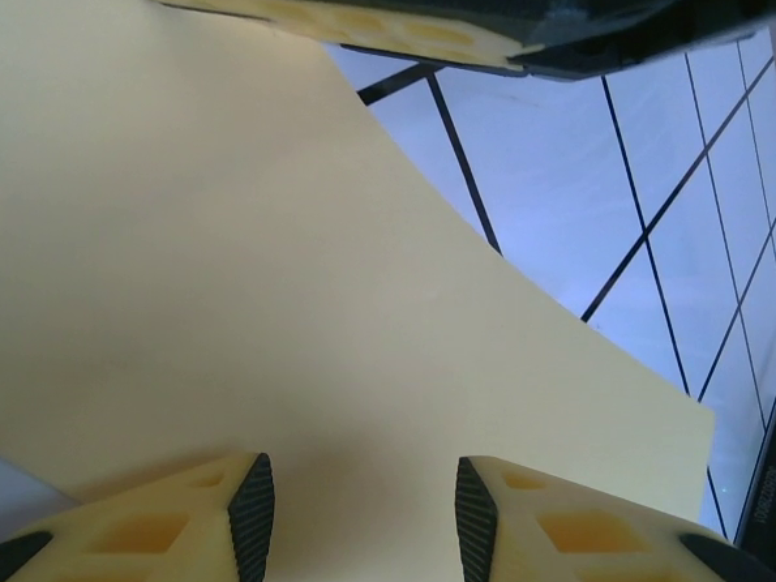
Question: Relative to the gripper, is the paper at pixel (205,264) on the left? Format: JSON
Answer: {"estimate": true}

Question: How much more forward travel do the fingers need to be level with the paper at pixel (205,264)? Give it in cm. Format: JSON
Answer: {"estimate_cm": 1.7}

